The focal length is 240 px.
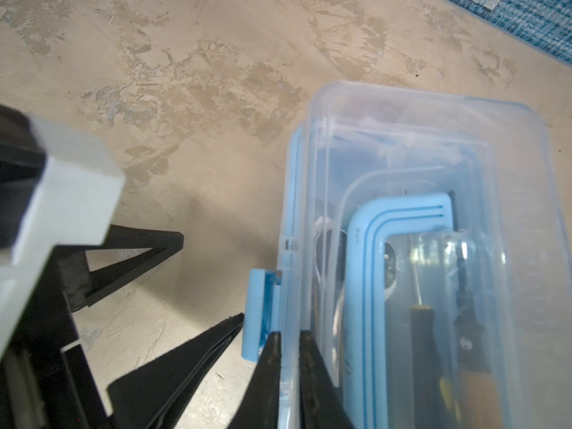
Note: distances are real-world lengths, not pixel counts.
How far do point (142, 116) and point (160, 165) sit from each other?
0.193ft

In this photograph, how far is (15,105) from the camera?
0.837 ft

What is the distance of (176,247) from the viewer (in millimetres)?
194

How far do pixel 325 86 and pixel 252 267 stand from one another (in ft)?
0.68

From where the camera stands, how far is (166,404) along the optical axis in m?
0.10

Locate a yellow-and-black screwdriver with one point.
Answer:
(420,334)

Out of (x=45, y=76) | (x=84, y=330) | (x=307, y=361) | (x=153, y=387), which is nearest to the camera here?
(x=307, y=361)

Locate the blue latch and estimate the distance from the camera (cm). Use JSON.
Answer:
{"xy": [258, 315], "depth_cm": 14.2}

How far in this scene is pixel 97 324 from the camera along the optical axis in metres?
0.21

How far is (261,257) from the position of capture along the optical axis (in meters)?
0.23

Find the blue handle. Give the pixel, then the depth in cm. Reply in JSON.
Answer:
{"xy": [379, 230], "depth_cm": 11.8}

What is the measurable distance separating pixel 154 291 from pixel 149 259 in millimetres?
54

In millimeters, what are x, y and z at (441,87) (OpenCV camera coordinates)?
(191, -146, 290)

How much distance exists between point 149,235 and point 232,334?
87 millimetres

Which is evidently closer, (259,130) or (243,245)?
(243,245)

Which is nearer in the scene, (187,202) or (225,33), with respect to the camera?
(187,202)

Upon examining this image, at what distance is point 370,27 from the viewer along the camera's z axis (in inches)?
11.99

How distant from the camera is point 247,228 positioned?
23.9 cm

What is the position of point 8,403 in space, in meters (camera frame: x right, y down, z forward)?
(-0.094, 0.060, 0.085)

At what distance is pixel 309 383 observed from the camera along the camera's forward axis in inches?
2.72
